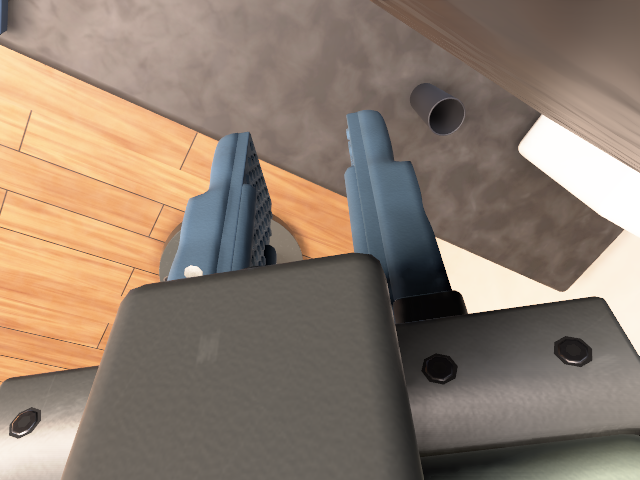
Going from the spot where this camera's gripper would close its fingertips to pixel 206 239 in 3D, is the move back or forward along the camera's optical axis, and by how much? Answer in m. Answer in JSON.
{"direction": "back", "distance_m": 0.043}

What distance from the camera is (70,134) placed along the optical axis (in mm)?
1372

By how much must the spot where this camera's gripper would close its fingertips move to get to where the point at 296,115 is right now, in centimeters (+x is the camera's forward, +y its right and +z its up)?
(54.5, -2.9, 15.0)

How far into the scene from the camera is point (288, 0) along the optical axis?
2.028 ft

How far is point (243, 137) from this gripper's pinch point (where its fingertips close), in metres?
0.022

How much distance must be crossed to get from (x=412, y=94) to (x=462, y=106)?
86mm

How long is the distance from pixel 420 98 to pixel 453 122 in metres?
0.056

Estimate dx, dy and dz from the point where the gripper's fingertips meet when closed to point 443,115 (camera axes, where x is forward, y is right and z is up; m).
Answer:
(0.544, 0.178, 0.150)

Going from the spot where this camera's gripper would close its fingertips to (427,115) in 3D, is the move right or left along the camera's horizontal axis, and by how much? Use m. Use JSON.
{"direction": "right", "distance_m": 0.145}

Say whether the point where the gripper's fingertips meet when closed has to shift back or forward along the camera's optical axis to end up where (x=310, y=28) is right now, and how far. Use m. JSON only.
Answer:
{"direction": "forward", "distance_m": 0.485}

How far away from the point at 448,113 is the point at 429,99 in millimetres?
48

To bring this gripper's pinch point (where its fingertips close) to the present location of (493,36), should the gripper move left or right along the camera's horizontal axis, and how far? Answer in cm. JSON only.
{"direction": "right", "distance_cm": 3.5}

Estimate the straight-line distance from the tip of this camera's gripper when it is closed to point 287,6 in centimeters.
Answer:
53.8

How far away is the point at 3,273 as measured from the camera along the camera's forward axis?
5.125 ft

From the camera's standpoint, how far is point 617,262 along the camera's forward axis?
1.061 metres

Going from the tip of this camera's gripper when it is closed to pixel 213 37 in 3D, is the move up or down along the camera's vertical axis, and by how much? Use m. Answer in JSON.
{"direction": "up", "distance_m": 0.229}

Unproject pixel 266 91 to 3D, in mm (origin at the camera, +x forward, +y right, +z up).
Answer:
(674, -72, 201)

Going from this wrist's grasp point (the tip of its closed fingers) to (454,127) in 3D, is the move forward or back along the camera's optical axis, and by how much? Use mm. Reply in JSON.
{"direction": "forward", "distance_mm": 515}

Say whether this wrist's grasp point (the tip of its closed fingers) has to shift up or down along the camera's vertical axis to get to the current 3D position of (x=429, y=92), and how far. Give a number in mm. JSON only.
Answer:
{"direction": "up", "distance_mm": 175}

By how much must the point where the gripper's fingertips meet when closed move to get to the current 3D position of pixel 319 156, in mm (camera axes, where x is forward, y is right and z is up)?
(586, 4, 100)
